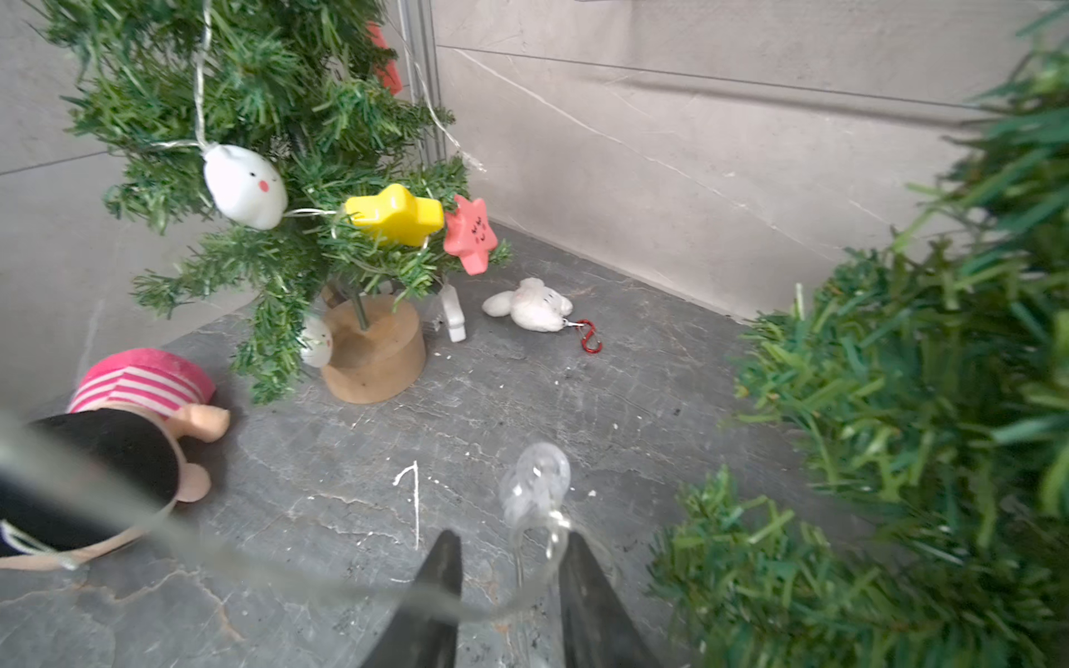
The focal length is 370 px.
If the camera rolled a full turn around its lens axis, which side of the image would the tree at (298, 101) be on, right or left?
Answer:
left
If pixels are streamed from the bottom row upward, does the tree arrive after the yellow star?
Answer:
yes
